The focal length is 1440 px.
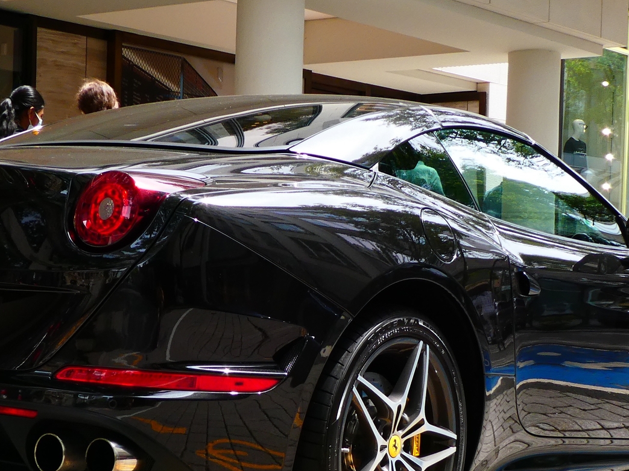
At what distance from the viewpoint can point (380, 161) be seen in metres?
4.41

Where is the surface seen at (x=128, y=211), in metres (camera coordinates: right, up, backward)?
(-0.46, 0.06, -3.52)

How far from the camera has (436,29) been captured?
49.7ft

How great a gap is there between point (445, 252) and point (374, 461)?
674 millimetres

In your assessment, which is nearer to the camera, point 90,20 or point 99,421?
point 99,421

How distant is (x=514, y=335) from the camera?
4517 millimetres

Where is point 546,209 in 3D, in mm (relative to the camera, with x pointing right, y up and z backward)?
(805, 89, -5080)

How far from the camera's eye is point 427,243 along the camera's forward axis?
4.20 m

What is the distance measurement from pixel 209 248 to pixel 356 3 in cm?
1030

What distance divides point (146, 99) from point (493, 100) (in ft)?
21.7

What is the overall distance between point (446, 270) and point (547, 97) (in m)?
12.6

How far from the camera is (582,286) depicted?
4934 mm

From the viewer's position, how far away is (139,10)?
1543 cm

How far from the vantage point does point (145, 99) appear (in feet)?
55.4

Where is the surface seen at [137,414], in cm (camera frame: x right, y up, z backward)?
(-42, -43, -341)

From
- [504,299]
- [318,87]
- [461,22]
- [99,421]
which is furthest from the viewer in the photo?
[318,87]

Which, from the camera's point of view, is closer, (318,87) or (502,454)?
(502,454)

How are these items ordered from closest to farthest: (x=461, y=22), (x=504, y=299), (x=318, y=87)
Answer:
(x=504, y=299) < (x=461, y=22) < (x=318, y=87)

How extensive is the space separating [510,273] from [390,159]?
1.72 ft

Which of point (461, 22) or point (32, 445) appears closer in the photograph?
point (32, 445)

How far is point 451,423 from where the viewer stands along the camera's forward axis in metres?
4.26

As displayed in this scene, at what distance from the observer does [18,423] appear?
3423 millimetres

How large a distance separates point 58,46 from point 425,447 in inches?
480
